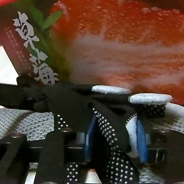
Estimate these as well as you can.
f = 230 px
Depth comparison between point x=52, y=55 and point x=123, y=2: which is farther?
point x=52, y=55
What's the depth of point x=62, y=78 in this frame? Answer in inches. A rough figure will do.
9in
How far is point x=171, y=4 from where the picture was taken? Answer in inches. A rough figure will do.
4in
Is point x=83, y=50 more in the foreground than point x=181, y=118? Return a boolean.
false
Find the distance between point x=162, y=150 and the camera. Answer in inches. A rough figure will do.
4in
